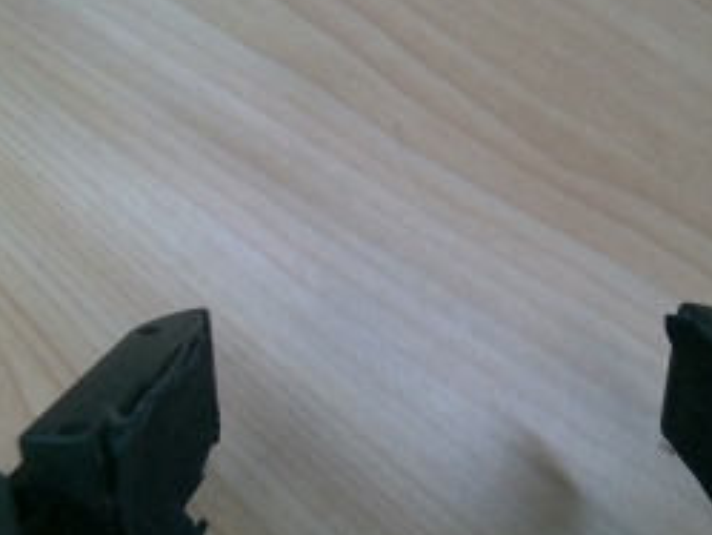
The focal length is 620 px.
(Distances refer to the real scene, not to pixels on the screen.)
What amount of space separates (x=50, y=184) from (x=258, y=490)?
0.252ft

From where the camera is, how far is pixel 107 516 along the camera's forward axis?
6.2 centimetres

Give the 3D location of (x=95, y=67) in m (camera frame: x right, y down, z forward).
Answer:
(-0.060, -0.046, 0.150)

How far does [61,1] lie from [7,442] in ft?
0.355

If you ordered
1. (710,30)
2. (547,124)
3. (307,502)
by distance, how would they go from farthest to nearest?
1. (710,30)
2. (547,124)
3. (307,502)

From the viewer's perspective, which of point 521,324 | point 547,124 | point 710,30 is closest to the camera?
point 521,324

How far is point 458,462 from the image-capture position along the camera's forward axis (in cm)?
11.4

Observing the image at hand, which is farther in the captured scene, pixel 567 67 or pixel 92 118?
pixel 567 67

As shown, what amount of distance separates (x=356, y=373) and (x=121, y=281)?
0.162 ft

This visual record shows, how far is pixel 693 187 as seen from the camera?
0.505 feet

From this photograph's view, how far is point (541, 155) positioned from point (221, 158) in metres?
0.077

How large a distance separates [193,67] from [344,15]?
0.142 feet

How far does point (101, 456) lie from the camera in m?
0.062

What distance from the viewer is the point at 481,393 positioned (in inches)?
4.78

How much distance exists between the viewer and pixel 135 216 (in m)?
0.132

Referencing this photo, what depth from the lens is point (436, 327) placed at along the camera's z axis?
12.7 centimetres

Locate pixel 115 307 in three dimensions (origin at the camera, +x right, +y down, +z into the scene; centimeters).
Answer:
(-4.6, 0.8, 12.2)

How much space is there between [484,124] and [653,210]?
0.046 metres

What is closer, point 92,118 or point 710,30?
point 92,118

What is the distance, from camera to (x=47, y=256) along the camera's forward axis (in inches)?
4.93

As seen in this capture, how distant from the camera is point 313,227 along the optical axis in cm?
13.5

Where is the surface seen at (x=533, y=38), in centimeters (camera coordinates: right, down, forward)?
(5.0, -6.4, 17.4)

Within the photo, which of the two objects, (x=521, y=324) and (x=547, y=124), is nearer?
(x=521, y=324)
